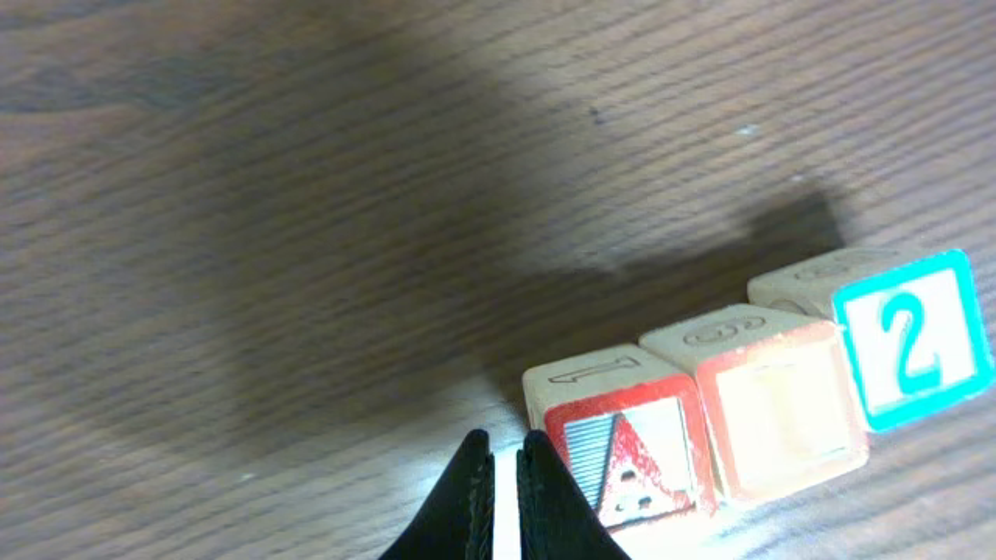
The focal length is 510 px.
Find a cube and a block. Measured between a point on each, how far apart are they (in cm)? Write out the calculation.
Cube: at (897, 294), depth ≈ 9.9 cm
Block: at (763, 355), depth ≈ 9.5 cm
Offset in the image plane ≈ 3.1 cm
Depth offset = 9.9 − 9.5 = 0.4 cm
Distance = √(offset in the image plane² + depth offset²) = √(3.1² + 0.4²) = 3.1 cm
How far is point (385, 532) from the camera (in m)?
0.121
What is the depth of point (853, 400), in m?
0.097
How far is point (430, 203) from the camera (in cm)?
11.7
